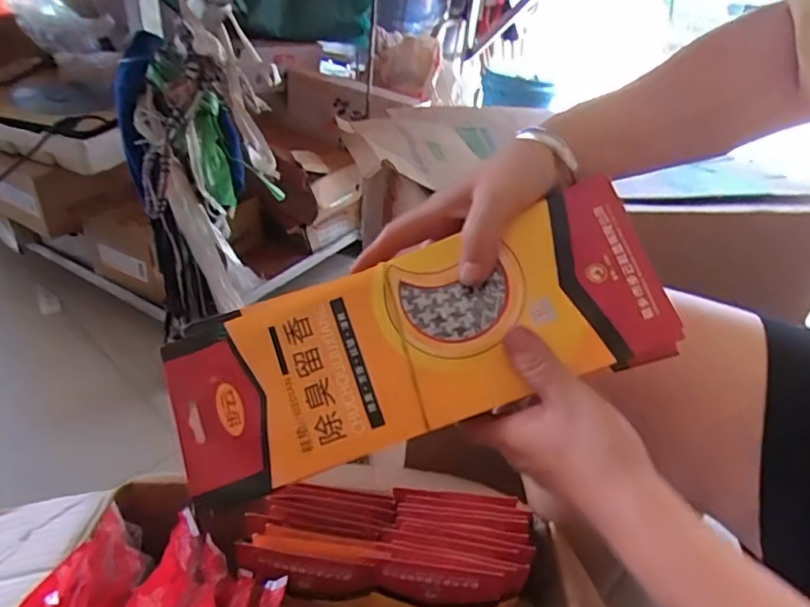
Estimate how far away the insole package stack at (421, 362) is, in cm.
33.0
